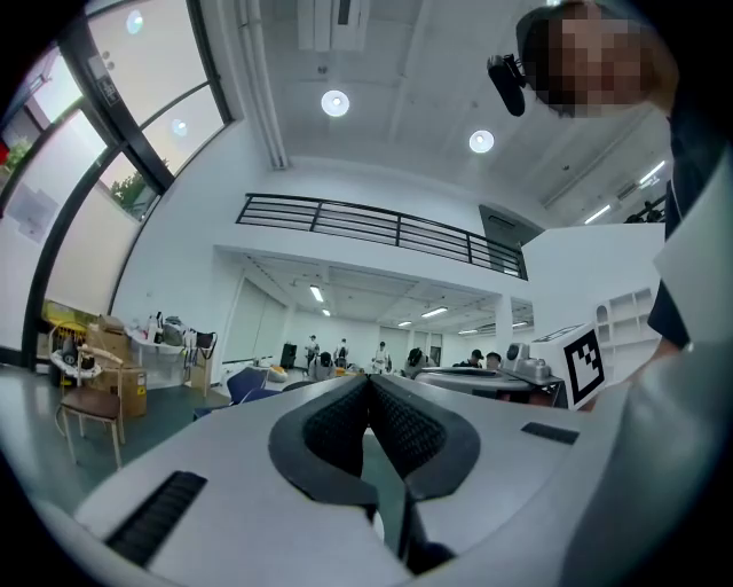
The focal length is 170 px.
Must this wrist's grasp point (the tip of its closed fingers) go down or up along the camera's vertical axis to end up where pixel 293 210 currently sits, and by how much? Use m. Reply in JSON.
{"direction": "up", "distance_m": 1.772}

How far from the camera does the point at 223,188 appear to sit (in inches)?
101.21

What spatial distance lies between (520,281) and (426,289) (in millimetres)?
2340

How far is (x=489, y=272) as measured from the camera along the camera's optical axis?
326.4 cm

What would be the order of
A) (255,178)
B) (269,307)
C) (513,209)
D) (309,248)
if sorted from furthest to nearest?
(269,307) → (513,209) → (255,178) → (309,248)

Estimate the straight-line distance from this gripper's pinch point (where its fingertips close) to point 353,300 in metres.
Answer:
5.98

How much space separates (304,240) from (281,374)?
4.93m

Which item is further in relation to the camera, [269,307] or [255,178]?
[269,307]

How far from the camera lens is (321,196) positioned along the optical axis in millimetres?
3734

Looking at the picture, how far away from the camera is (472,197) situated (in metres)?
4.32

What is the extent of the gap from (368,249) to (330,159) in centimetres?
296.2

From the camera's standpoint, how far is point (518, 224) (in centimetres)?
569.2

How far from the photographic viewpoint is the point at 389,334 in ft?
28.80

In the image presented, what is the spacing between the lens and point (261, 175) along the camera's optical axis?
142.99 inches

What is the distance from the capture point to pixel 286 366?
7.72m

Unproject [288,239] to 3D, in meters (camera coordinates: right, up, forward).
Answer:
(-1.445, 0.924, 2.933)

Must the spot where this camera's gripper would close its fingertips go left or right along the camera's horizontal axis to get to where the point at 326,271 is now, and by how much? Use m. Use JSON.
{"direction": "left", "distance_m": 0.924}

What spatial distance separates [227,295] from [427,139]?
642.0 centimetres

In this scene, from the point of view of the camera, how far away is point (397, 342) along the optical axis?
8.71 meters

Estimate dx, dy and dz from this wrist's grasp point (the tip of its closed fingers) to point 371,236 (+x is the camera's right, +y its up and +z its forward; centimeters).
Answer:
(8.2, 115.2, 339.1)

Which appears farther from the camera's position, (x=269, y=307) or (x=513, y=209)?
(x=269, y=307)

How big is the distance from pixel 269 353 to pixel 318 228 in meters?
6.26

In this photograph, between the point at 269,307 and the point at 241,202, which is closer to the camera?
the point at 241,202

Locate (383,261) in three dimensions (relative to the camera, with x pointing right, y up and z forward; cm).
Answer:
(27.9, 48.9, 301.8)

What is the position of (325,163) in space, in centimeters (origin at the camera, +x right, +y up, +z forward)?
(-110.6, 337.4, 396.2)

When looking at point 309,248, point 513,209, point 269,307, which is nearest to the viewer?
point 309,248

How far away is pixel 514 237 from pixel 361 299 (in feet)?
23.69
